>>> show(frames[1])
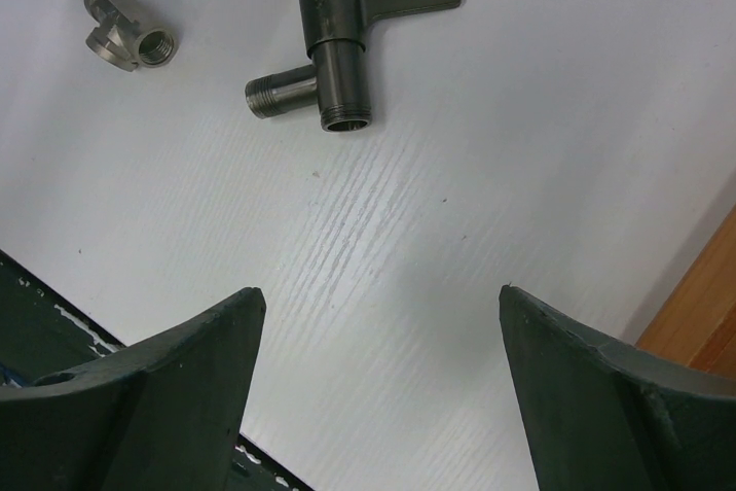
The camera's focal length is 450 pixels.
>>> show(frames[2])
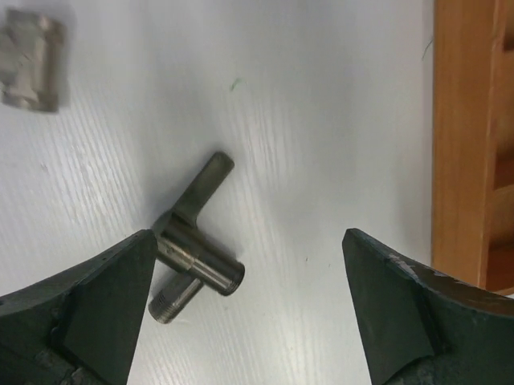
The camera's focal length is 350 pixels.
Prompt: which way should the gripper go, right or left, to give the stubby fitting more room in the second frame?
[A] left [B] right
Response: [B]

